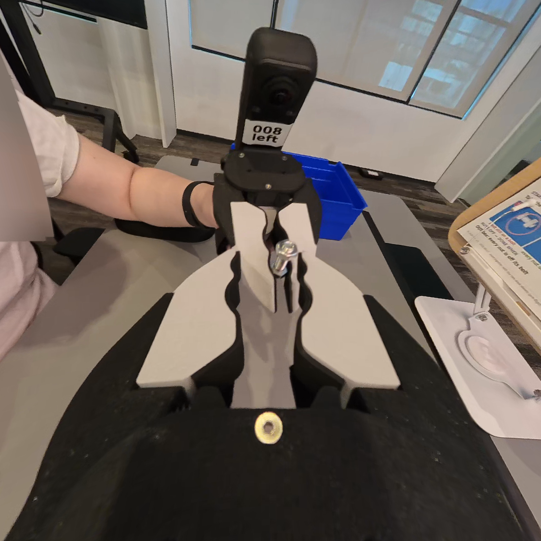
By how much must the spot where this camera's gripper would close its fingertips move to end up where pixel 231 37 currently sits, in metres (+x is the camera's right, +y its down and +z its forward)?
(-0.345, -2.070, 1.884)

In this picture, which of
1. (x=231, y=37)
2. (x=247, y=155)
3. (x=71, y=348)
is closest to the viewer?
(x=247, y=155)

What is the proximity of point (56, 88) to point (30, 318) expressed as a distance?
10.191 ft

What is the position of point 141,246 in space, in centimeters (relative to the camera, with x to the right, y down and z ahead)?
(-23.0, -4.2, 40.6)

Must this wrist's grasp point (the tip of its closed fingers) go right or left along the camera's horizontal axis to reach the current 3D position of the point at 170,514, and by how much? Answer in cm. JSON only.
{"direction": "left", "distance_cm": 1.6}

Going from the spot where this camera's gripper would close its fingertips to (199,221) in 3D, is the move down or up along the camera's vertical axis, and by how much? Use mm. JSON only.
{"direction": "up", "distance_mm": 61}

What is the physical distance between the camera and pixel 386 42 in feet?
6.852

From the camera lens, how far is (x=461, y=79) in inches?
90.72

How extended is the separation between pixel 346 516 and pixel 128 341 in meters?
0.069

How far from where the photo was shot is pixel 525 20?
201.6 cm

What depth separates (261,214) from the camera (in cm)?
18.3

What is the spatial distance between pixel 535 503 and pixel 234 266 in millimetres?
442

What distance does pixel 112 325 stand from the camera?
0.304 meters

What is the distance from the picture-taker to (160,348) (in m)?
0.069

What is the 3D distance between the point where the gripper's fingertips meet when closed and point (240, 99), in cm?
12.2

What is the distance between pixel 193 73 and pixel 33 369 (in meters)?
2.808

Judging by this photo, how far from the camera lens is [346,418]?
0.050 m

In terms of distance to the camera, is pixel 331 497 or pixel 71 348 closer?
pixel 331 497

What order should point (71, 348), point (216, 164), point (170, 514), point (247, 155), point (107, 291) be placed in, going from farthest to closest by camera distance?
point (216, 164), point (107, 291), point (71, 348), point (247, 155), point (170, 514)

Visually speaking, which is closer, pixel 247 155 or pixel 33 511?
pixel 33 511

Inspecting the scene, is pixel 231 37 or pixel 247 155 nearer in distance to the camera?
pixel 247 155

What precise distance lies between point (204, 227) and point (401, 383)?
0.324 m

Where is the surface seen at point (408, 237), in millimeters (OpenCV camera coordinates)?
(367, -89, 602)

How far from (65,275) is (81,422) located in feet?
4.906

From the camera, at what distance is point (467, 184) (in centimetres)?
266.5

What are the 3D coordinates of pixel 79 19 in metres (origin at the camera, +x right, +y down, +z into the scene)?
(-1.540, -2.023, 1.828)

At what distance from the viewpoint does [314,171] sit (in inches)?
23.62
